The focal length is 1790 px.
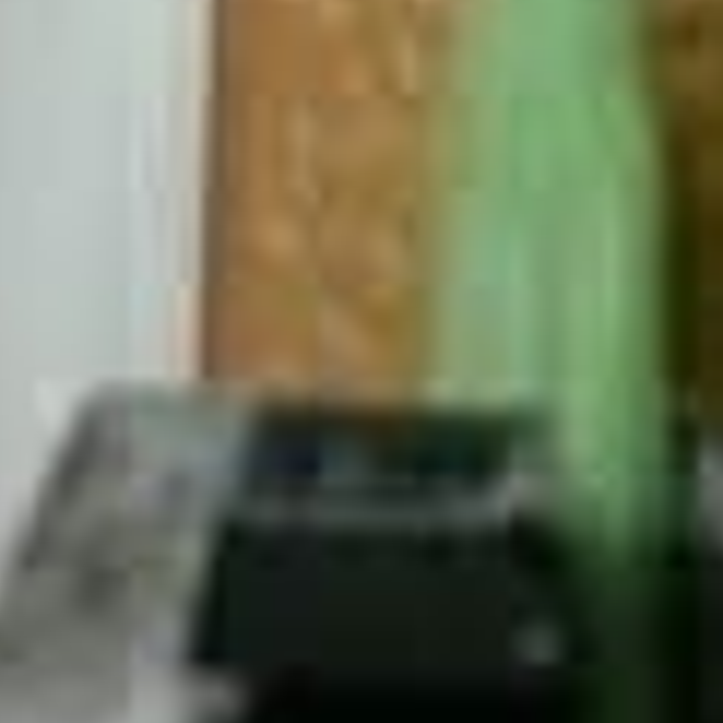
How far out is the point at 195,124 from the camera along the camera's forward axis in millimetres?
157

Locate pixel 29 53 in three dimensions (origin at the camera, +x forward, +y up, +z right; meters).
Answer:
(0.163, 0.028, -0.029)

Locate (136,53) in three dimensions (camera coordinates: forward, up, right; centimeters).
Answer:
(15.8, 2.7, -1.9)

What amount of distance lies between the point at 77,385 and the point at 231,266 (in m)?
0.042

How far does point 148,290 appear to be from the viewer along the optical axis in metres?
0.165

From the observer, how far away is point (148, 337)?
0.166 meters

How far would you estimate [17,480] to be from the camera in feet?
0.585

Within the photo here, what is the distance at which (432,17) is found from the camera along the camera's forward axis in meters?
0.120

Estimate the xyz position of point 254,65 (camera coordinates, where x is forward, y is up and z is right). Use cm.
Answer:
(12.9, 2.1, -0.8)

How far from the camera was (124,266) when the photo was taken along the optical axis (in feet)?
0.543

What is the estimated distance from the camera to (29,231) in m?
0.170

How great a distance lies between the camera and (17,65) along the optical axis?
0.164 m

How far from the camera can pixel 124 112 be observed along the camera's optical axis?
0.527ft
